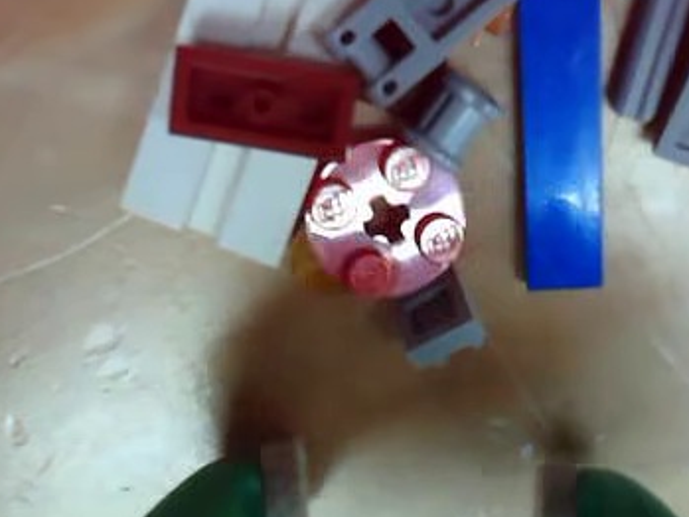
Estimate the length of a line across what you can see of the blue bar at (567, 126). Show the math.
True size ≈ 1.2 cm
Opposite edges: (521, 128), (598, 126)
Size in the image = √((598 - 521)² + (128 - 126)²) = 77 px
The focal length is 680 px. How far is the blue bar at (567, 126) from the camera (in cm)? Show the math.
Depth = focal length × true size / size in the image = 680 × 1.2 / 77 = 10.6 cm
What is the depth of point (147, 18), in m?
0.105
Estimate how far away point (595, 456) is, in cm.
12.7
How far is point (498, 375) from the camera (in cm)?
12.3
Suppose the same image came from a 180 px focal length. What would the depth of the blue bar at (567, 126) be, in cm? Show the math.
Depth = focal length × true size / size in the image = 180 × 1.2 / 77 = 2.8 cm
